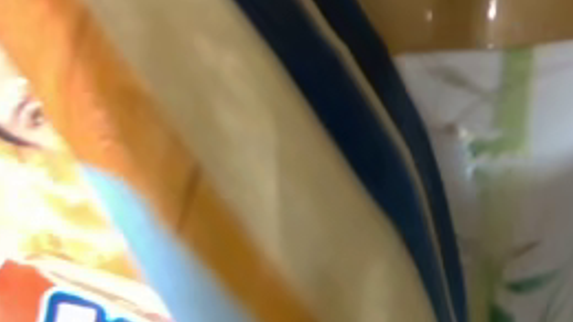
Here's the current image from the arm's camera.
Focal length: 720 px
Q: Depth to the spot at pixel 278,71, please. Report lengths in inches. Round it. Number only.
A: 3
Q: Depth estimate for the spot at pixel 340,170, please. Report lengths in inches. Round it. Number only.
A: 3
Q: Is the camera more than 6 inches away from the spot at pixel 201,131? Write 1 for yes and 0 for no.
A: 0
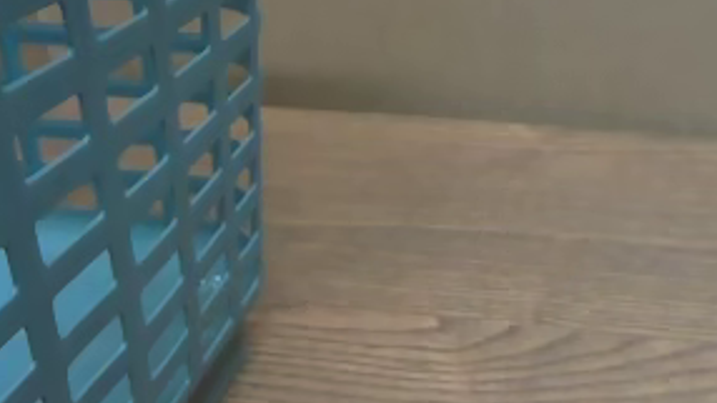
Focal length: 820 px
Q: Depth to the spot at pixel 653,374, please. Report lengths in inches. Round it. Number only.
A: 14
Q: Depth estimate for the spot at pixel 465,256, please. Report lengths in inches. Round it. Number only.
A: 18
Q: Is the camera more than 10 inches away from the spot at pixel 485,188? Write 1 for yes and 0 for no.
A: 1
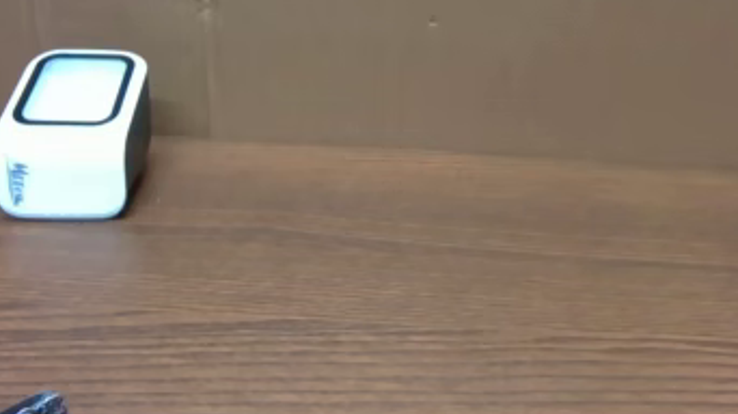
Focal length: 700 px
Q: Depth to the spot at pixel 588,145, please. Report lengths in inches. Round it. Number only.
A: 25
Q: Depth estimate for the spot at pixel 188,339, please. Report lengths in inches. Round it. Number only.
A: 16
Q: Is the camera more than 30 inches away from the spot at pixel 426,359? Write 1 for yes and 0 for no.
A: 0
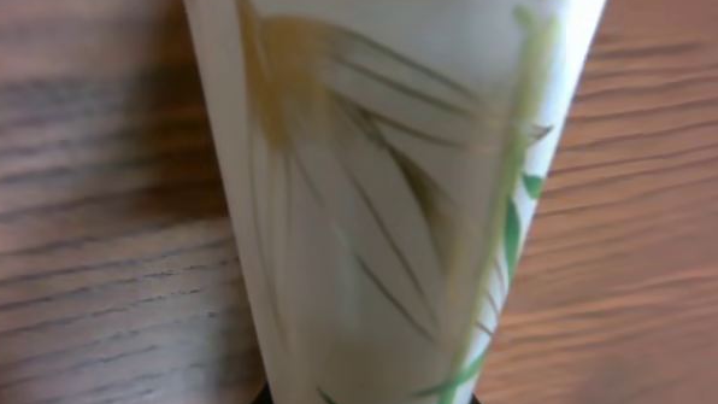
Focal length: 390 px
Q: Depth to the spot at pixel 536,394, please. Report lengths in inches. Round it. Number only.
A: 8
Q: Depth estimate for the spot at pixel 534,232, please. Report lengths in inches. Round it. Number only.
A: 7
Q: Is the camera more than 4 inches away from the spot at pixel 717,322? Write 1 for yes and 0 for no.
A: 1
